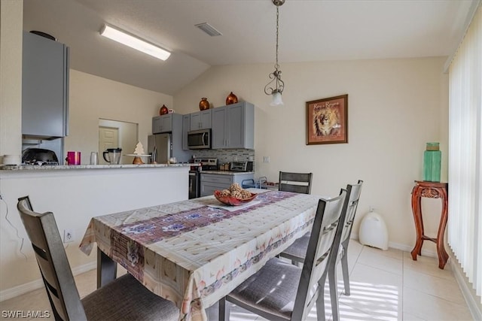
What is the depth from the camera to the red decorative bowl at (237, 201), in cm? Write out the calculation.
Edge pixels: (213, 194), (255, 197)
Physical size across the line of sight ≈ 31.2 cm
Size in the image = √((255 - 213)² + (197 - 194)²) = 42 px
Focal length ≈ 220 px
Depth = focal length · physical size / size in the image = 220 · 31.2 / 42 = 163.4 cm
